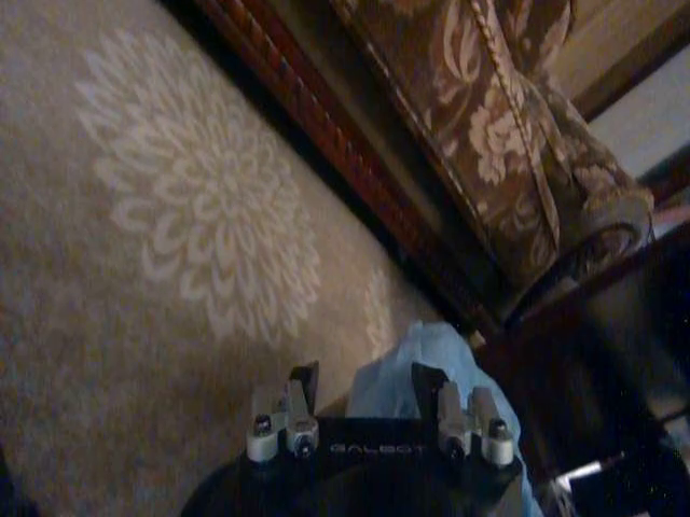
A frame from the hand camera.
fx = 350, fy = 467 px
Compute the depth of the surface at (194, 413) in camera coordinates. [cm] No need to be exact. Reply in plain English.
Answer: 39 centimeters.
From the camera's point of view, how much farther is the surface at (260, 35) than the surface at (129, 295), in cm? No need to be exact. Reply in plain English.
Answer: It's 24 centimeters deeper.
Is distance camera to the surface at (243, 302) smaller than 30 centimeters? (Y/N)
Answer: N
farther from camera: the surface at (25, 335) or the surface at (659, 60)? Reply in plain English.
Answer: The more distant is the surface at (659, 60).
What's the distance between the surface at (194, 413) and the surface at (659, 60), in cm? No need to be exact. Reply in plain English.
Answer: Close to 322 centimeters.
